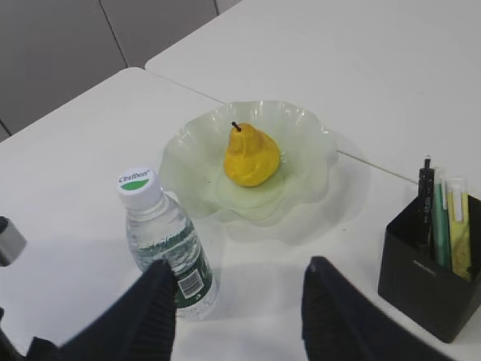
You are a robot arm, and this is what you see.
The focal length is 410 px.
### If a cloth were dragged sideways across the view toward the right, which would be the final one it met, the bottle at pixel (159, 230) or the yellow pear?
the yellow pear

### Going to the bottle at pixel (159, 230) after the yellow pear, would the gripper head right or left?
left

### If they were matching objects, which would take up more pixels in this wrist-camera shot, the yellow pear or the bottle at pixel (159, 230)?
the bottle

